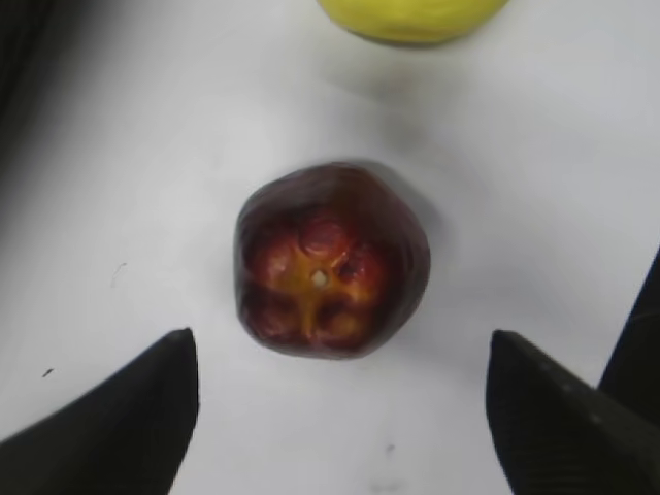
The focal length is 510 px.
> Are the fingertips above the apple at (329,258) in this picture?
No.
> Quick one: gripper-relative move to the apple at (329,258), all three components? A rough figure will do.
3 mm to the left, 15 mm up and 27 mm forward in the hand's frame.
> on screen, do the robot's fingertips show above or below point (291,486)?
In the picture, the robot's fingertips are above point (291,486).
